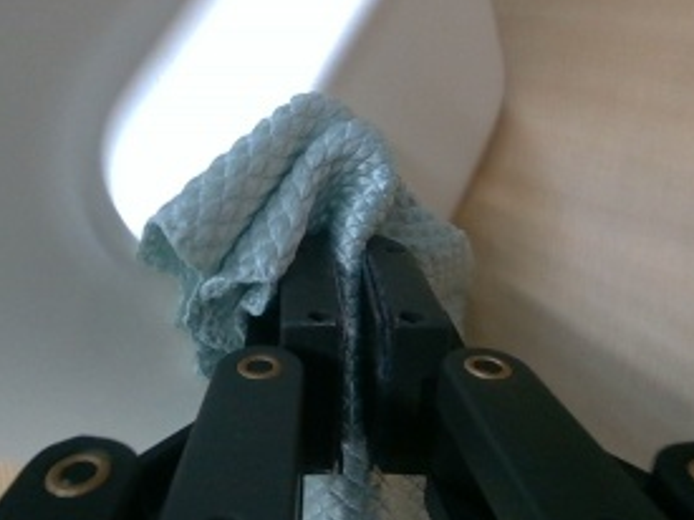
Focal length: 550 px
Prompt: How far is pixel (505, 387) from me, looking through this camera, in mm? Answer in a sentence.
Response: Pixel (505, 387) has a depth from the camera of 69 millimetres.

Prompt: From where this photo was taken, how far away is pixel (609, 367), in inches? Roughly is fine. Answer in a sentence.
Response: In camera coordinates, pixel (609, 367) has a depth of 5 inches.

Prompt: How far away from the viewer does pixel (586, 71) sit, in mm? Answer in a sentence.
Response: From the viewpoint of this photo, pixel (586, 71) is 183 millimetres away.

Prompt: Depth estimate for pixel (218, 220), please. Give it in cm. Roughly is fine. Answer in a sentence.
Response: The camera sees pixel (218, 220) at a depth of 10 centimetres.

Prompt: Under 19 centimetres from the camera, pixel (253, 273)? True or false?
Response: true

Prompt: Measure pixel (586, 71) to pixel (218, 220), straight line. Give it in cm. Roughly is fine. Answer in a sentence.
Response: The distance separating pixel (586, 71) and pixel (218, 220) is roughly 14 centimetres.

